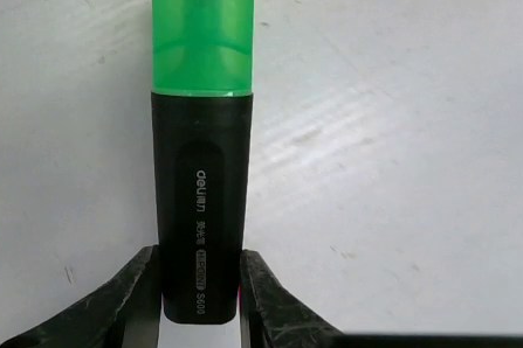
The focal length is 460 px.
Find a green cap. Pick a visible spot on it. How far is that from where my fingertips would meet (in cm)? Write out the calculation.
Where the fingertips would meet: pixel (201, 260), depth ~ 14.9 cm
Green cap: pixel (202, 35), depth ~ 11.3 cm
Forward = object depth - fingertip depth = 11.3 - 14.9 = -3.6 cm
Right of the fingertips ~ 0.2 cm
Down from the fingertips ~ -6.0 cm
Straight-line distance = sqrt(forward**2 + right**2 + down**2) = sqrt((-3.6)**2 + 0.2**2 + (-6.0)**2) = 7.0 cm
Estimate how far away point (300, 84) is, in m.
0.168
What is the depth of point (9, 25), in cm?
14.4
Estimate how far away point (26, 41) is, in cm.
14.7
